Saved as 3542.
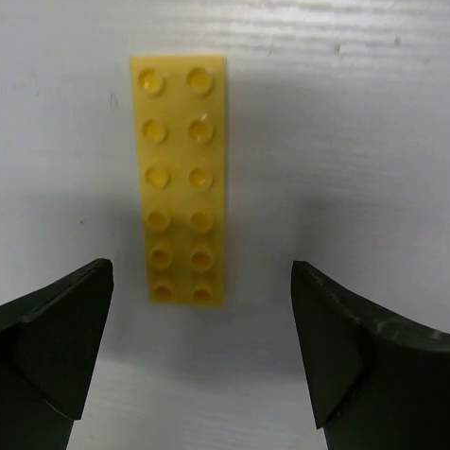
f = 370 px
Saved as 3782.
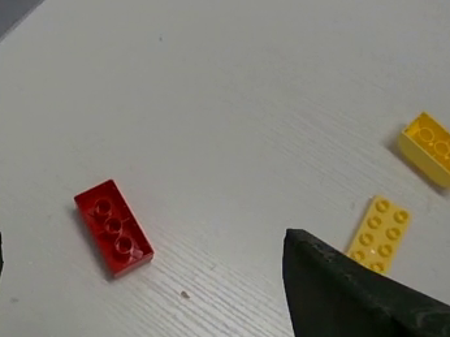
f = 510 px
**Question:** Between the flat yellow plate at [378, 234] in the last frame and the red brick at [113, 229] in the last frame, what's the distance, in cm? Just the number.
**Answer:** 20.2

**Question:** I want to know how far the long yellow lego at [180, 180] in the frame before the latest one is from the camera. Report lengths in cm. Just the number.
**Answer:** 13.6

